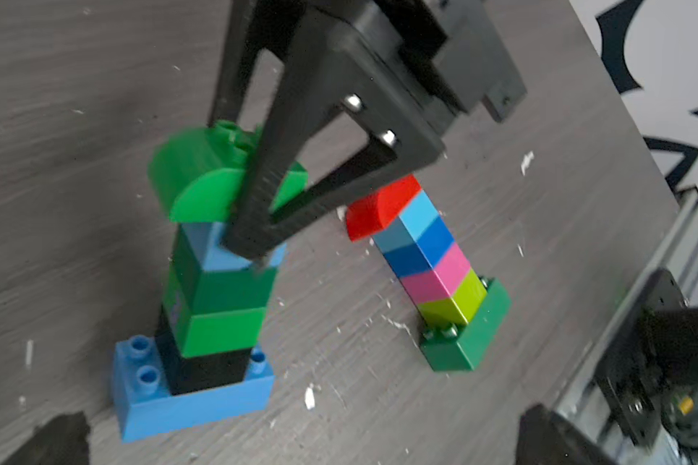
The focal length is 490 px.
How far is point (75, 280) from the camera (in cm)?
21.7
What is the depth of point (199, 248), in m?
0.167
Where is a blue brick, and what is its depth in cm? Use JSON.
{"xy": [152, 411], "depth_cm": 18.7}
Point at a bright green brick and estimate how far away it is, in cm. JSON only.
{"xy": [446, 312], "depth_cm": 30.3}
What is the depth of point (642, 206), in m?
0.566
